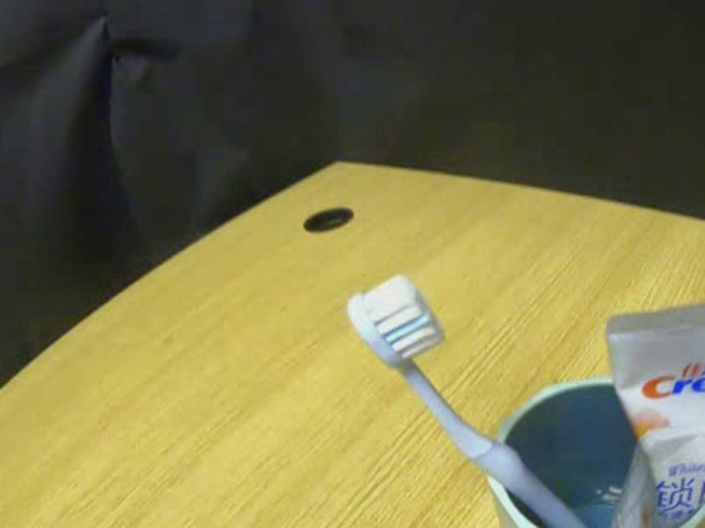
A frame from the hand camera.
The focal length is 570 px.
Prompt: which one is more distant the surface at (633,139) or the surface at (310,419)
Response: the surface at (633,139)

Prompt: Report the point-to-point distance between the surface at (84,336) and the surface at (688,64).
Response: about 552 mm

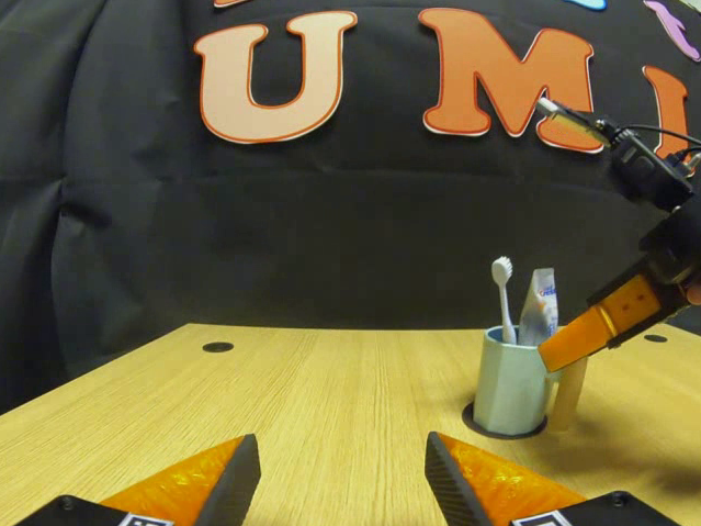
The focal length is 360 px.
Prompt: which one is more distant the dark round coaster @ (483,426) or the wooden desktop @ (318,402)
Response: the wooden desktop

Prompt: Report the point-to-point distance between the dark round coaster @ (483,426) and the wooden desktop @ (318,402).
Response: about 195 mm

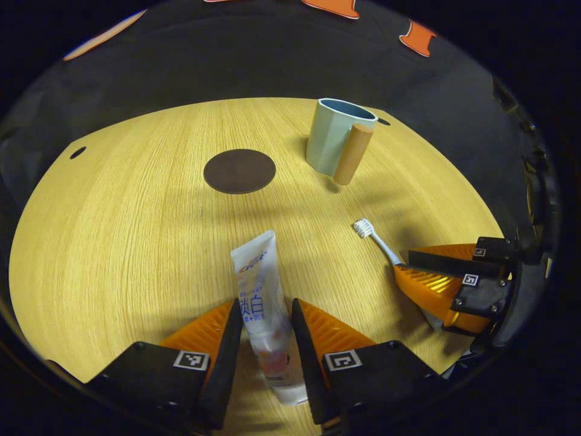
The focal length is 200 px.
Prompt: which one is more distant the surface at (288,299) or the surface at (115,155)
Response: the surface at (115,155)

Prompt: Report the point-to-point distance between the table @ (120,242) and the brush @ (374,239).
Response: about 254 mm

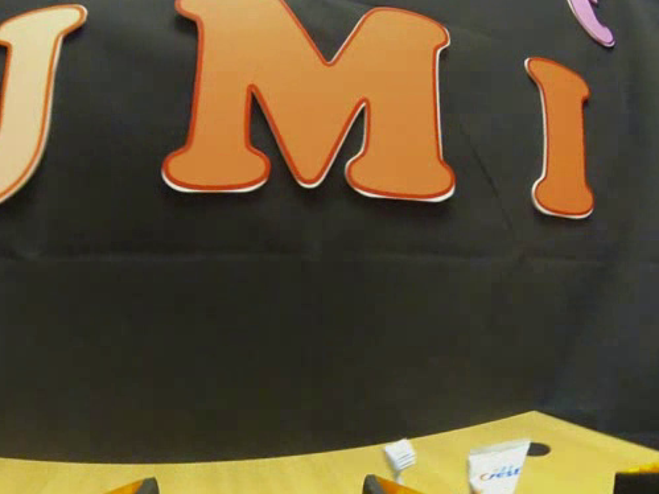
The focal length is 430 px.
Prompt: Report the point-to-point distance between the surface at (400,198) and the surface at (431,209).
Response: about 49 mm

